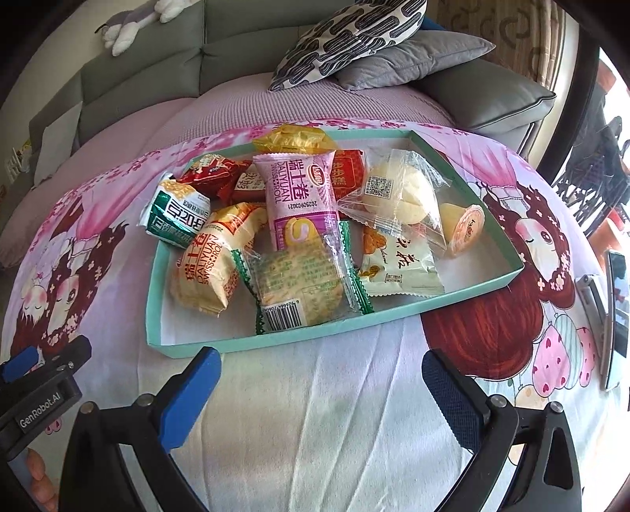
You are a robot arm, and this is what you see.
Input: Identify whichever of pixel 429,456 and pixel 144,172 lies farther from the camera.
Output: pixel 144,172
Input: Identify whichever of pixel 471,399 and pixel 221,262 lies farther from the camera.
Output: pixel 221,262
Input: Identify whichever of pixel 217,152 and pixel 347,341 lies farther from the camera.
Output: pixel 217,152
Input: Determine the distance from pixel 347,341 to pixel 471,399.
Output: 9.9 centimetres
Input: how far away is pixel 504,313 from the camera in this shot
Output: 15.8 centimetres
